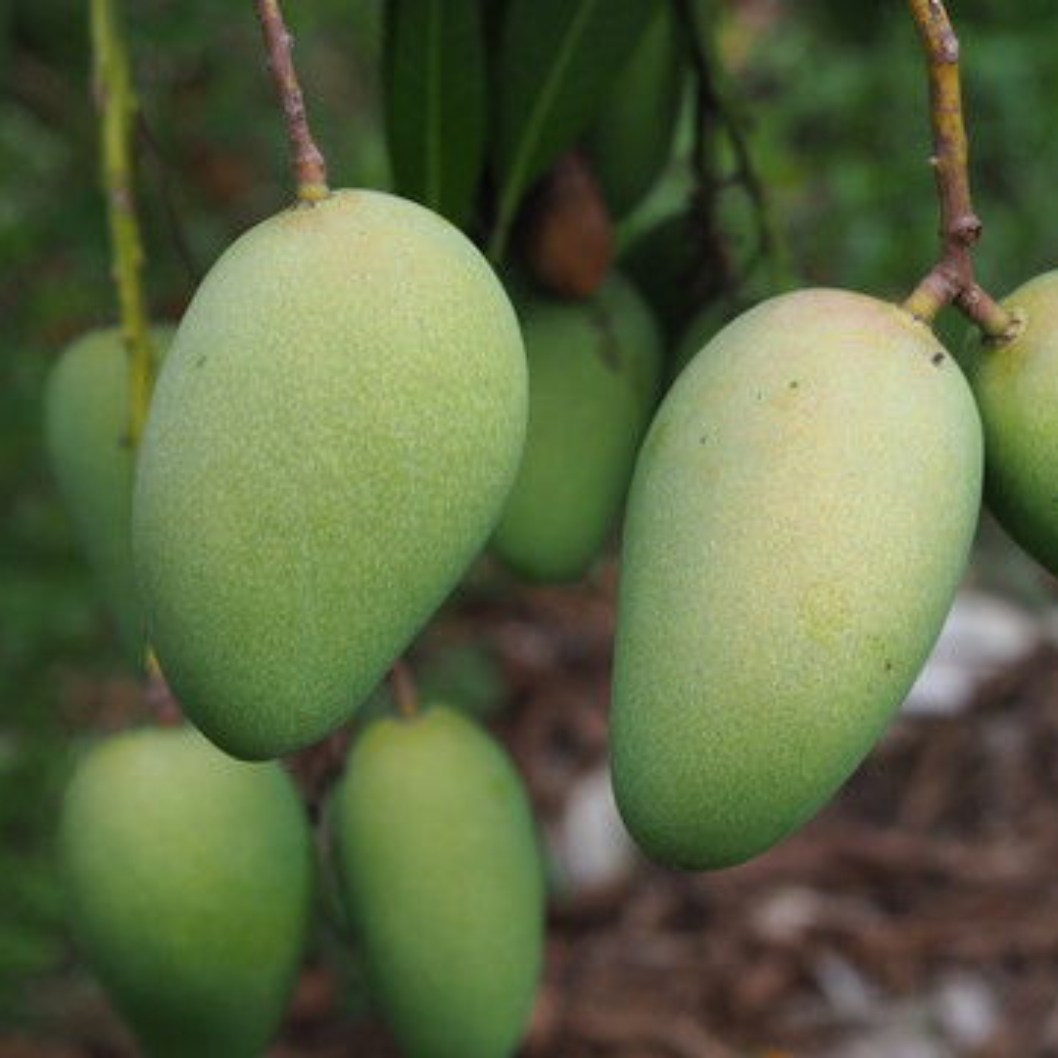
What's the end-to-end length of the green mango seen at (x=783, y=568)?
4.6 in
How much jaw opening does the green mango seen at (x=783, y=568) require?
2.5 in
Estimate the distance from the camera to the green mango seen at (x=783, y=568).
19.7 in
